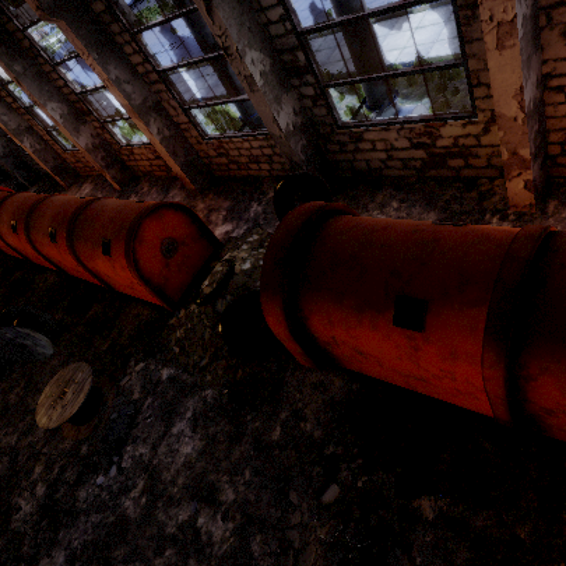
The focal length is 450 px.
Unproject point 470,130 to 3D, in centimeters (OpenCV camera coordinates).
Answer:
(328, -267, 807)

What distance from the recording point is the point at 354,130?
30.9 ft

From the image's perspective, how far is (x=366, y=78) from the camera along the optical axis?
327 inches

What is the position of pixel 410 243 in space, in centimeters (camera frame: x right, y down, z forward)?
(160, -49, 573)

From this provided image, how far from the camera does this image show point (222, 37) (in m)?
8.05

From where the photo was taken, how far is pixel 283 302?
21.6 ft

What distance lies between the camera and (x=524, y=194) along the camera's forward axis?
7587mm

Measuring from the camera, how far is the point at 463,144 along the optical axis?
8.38 meters

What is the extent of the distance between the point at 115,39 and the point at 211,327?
7.49 meters

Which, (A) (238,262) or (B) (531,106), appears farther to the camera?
(A) (238,262)

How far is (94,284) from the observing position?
518 inches

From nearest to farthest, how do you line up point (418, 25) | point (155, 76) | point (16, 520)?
point (16, 520) < point (155, 76) < point (418, 25)

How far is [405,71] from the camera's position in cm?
779

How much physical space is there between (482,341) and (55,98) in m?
14.7

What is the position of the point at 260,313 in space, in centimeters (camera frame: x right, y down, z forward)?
(-48, 65, 922)

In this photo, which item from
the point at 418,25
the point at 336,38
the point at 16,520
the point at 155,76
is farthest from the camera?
the point at 336,38

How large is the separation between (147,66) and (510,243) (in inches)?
385

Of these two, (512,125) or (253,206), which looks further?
(253,206)

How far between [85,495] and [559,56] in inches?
424

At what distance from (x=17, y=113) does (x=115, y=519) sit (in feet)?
53.4

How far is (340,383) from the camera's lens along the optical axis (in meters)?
7.50

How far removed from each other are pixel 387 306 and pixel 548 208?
4035 mm

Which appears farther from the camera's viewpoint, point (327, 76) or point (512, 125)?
point (327, 76)
